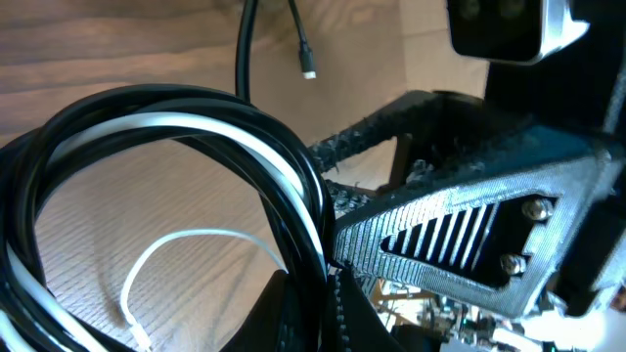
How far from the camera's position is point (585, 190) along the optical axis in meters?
0.083

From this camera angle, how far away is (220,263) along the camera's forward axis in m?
0.303

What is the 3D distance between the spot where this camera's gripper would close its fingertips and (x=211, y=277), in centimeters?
22.8

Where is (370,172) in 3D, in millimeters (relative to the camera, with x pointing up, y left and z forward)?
(7, -105, 610)

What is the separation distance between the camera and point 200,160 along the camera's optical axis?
0.910 ft

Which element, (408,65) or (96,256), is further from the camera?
(408,65)

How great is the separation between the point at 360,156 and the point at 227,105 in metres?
0.489

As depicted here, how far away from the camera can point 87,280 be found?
0.205 metres

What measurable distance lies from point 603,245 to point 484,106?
59 millimetres

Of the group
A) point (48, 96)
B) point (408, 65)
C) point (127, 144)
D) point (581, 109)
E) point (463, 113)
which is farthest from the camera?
point (408, 65)

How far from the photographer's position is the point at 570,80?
108 millimetres

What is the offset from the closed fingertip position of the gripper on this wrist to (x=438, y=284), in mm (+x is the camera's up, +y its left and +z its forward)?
(1, -38, 0)

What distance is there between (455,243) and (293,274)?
48 millimetres

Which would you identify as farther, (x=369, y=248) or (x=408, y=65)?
(x=408, y=65)

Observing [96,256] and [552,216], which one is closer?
[552,216]

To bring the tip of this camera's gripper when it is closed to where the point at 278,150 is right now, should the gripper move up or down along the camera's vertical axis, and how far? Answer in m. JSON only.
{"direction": "up", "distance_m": 0.041}

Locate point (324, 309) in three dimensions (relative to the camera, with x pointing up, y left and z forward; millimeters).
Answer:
(-35, -2, 84)

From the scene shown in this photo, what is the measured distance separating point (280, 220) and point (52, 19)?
0.655 feet

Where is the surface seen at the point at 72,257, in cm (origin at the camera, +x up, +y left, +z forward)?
(-5.1, 15.2, 19.8)

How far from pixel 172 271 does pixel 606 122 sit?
28.0cm

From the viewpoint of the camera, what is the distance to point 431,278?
0.094m

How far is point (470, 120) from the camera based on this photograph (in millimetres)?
124

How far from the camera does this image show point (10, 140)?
0.170m

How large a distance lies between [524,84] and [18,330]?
174 mm

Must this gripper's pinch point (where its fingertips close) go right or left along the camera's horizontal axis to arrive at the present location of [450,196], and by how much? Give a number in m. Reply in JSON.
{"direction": "right", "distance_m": 0.036}

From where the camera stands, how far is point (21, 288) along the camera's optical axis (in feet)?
0.241

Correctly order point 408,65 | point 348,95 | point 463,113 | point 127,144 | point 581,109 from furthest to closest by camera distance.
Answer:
1. point 408,65
2. point 348,95
3. point 463,113
4. point 581,109
5. point 127,144
